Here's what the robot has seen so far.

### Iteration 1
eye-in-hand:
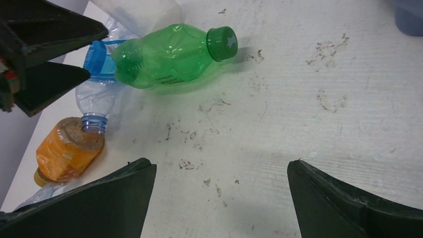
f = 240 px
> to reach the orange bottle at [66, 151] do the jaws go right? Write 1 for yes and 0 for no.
0

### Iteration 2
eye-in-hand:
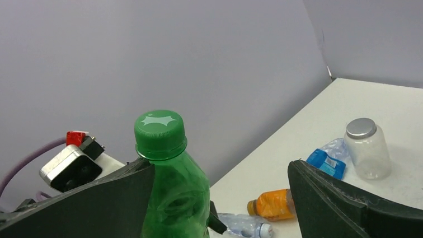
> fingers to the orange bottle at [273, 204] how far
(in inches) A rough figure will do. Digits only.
17
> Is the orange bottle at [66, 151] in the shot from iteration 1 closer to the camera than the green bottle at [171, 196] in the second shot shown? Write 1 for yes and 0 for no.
0

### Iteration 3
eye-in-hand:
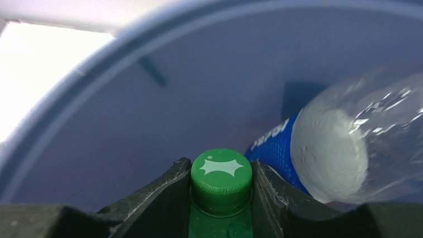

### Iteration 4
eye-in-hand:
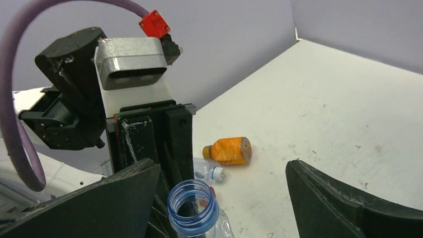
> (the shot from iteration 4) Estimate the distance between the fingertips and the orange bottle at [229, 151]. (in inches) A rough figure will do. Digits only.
17
